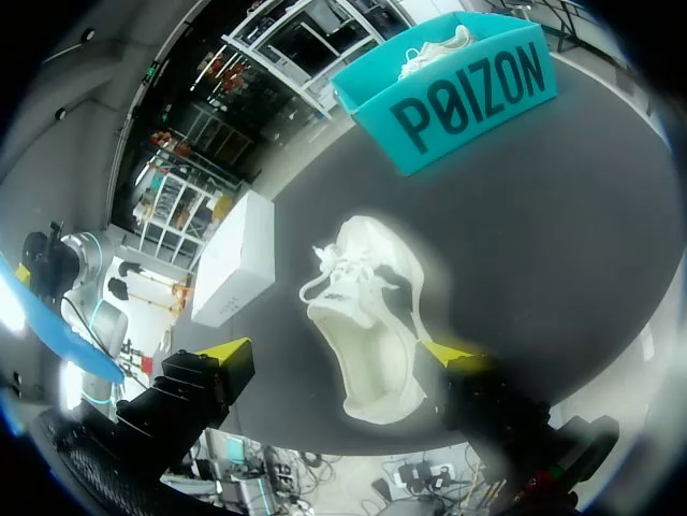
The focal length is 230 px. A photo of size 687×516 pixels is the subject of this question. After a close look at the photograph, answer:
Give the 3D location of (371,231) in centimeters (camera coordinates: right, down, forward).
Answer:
(4.7, -4.0, 30.4)

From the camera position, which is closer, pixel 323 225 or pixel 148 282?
pixel 323 225

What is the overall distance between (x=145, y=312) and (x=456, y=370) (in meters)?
4.819

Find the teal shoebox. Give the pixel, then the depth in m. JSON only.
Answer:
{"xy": [462, 96], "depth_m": 0.229}

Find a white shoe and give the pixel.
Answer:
(371, 324)

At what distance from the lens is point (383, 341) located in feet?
0.699

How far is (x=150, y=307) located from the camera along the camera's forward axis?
3203 mm

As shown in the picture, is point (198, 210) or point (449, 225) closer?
point (449, 225)

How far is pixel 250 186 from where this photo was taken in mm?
3393

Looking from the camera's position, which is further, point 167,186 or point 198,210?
point 198,210

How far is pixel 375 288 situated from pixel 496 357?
0.166 metres

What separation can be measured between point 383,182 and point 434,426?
40.1 cm

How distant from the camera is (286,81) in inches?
76.65

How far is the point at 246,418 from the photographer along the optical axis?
0.440m

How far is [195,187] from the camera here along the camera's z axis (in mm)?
2850

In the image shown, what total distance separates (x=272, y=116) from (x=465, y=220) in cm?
542.6

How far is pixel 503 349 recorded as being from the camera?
0.616ft

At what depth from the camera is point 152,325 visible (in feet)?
10.070

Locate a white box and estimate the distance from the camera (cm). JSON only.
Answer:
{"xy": [237, 258], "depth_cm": 48.0}

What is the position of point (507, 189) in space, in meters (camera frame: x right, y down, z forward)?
(0.236, -0.099, 0.238)
